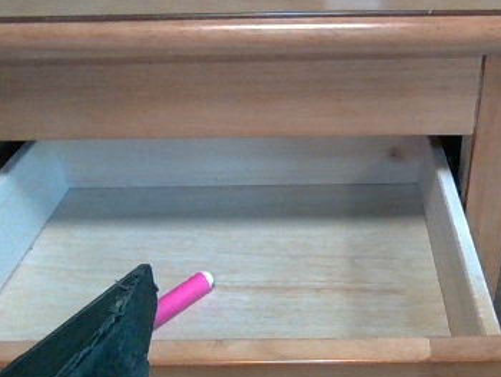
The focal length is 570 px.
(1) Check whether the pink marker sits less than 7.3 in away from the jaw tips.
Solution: Nope.
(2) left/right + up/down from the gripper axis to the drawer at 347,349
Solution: Left 0.1 in; down 5.1 in.
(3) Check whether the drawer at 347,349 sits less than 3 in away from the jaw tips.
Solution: Nope.
